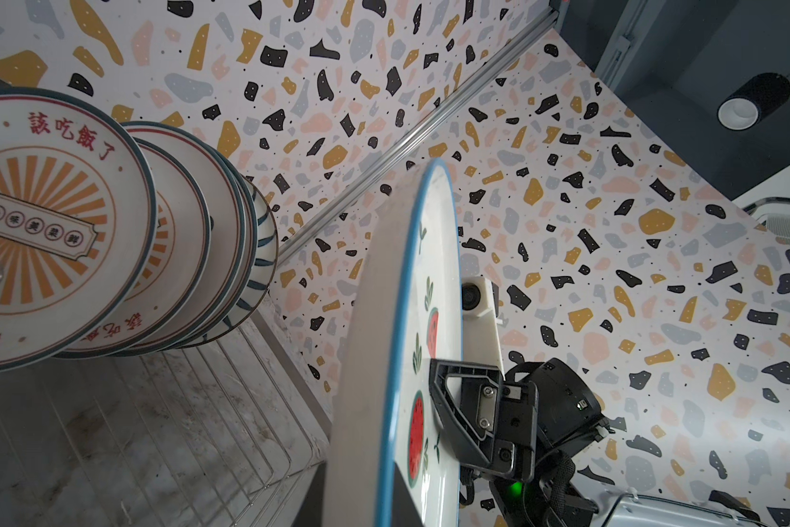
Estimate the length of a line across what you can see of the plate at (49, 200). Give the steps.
True span ≈ 17.7 cm
Edges: (30, 89), (30, 362)
Span in the image = 362 − 89 = 273 px
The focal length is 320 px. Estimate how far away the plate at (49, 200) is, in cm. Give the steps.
Depth = focal length × true span ÷ span in the image = 320 × 17.7 ÷ 273 = 20.7 cm
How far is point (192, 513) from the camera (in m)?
0.298
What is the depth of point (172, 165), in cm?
28.2
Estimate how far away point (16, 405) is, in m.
0.235
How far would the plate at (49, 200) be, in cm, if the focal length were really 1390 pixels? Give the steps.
Depth = focal length × true span ÷ span in the image = 1390 × 17.7 ÷ 273 = 90.1 cm
